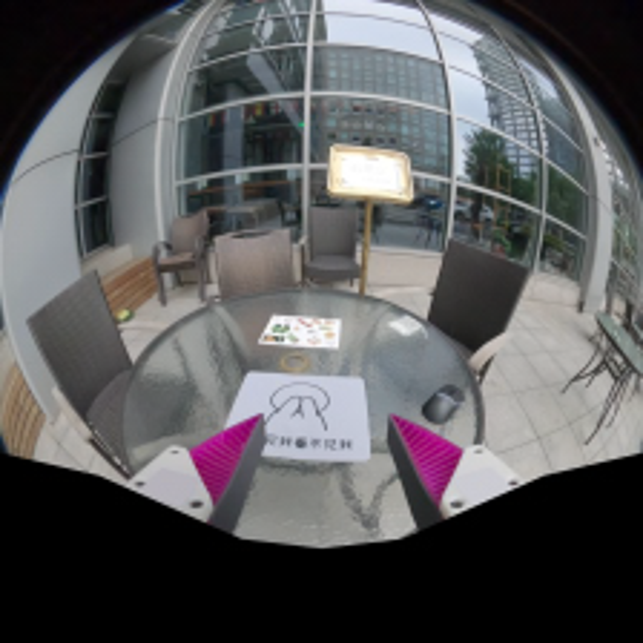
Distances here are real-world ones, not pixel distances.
Going straight from point (291, 176) to point (156, 216) covers 1.81 m.
The real-world distance between point (236, 228) and point (193, 466) is approximately 3.49 m.
By my estimate, point (328, 251) is 2.69 m from the camera.
From where the picture was taken, point (348, 222) is about 2.58 m away.
